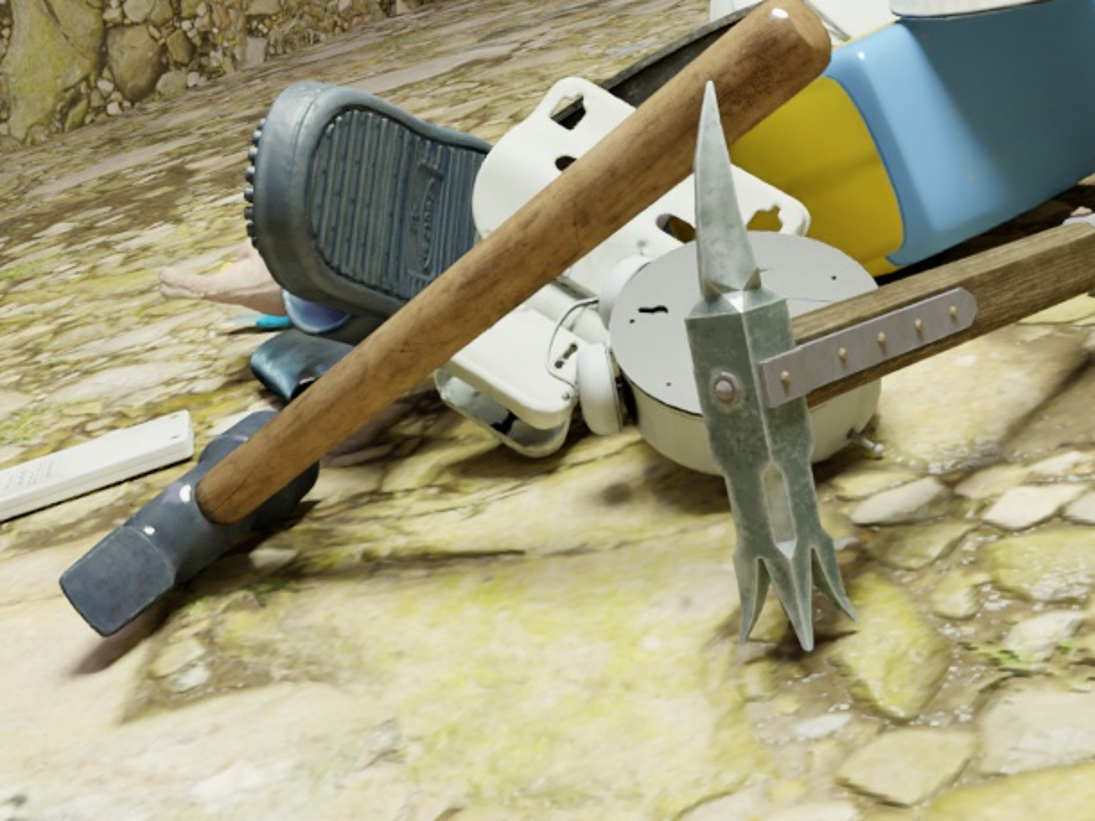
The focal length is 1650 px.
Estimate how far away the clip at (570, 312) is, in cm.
66.7
